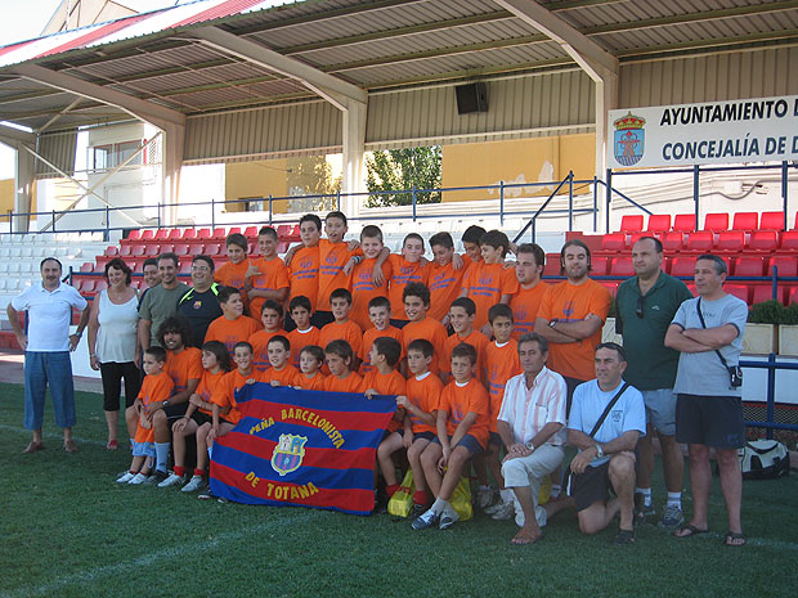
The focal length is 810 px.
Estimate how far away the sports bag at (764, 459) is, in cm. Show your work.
Edge pixels: (739, 459), (789, 459)
Physical span: about 38.1 cm
Span in pixels = 789 - 739 = 50 px
Depth = focal length * physical span / span in pixels = 810 * 38.1 / 50 = 617.2 cm
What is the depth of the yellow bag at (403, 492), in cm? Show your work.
Edge pixels: (409, 468), (399, 517)
Physical span: about 31.9 cm
Span in pixels = sqrt((409 - 399)^2 + (517 - 468)^2) = 50 px
Depth = focal length * physical span / span in pixels = 810 * 31.9 / 50 = 516.8 cm
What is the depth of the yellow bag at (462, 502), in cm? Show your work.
Edge pixels: (461, 478), (469, 520)
Physical span: about 27.0 cm
Span in pixels = sqrt((469 - 461)^2 + (520 - 478)^2) = 43 px
Depth = focal length * physical span / span in pixels = 810 * 27.0 / 43 = 508.6 cm
